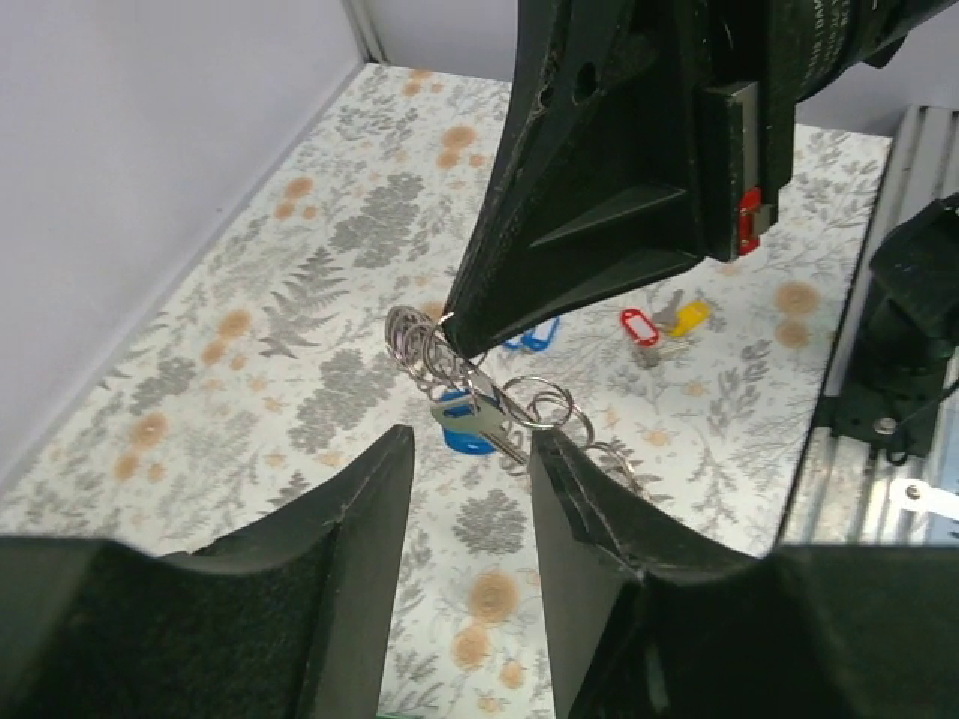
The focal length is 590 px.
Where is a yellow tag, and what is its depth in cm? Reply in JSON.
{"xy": [694, 313], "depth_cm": 55.5}
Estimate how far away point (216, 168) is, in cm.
75.3
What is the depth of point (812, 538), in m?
0.441
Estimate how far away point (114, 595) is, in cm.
3.5
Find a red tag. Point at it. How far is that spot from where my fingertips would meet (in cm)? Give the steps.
Where the fingertips would meet: at (468, 440), depth ≈ 14.9 cm
Red tag: at (640, 328), depth ≈ 55.6 cm
Ahead = object depth - fingertip depth = 55.6 - 14.9 = 40.7 cm
Right of the fingertips ≈ 15.4 cm
Down from the fingertips ≈ -5.5 cm
Straight-line distance = √(ahead² + right² + down²) = √(40.7² + 15.4² + (-5.5)²) = 43.9 cm
